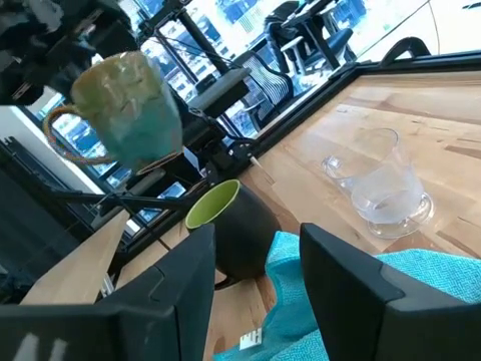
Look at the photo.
<question>If the image is given a quarter turn counterclockwise, would the green mug near [120, 93] end up above or below the green-lined dark mug near [229, 207]?</question>
<answer>below</answer>
<question>Which side of the green-lined dark mug near [229, 207], left or right in the camera view, faces away from the green mug near [120, 93]?</question>
<answer>right</answer>
<question>If you widened the canvas to add room next to the cup on the side away from the small white tag near [252, 339], which edge would you extend, right or left?</question>
<answer>right</answer>
<question>Which of the cup or the small white tag near [252, 339] would a right-to-left scan of the image pass over second?</question>
<answer>the small white tag</answer>
<question>If the photo is cropped starting at the upper edge, would the cup be removed before the green mug near [120, 93]?</question>
<answer>no</answer>
<question>Sliding a ruler held flat across the picture from its top edge downward, which of the cup or the green mug near [120, 93] does the ruler reach first?</question>
<answer>the green mug</answer>
